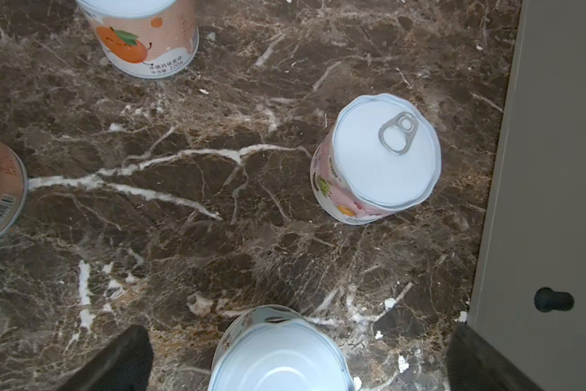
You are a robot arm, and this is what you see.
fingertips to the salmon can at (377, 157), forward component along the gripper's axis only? ~11.2 cm
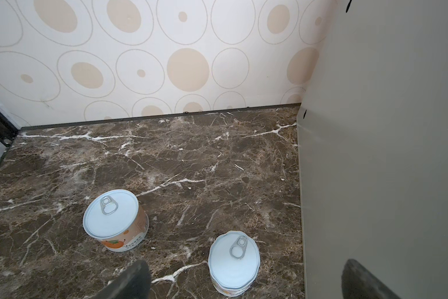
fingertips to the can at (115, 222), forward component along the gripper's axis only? ~16.3 cm
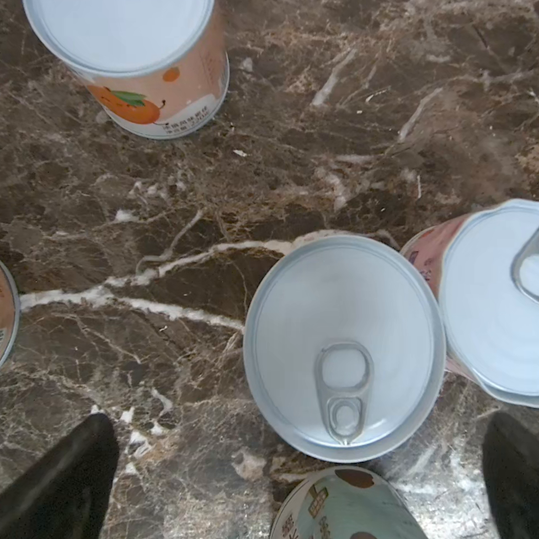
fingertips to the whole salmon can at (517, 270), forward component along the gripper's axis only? ~6.1 cm
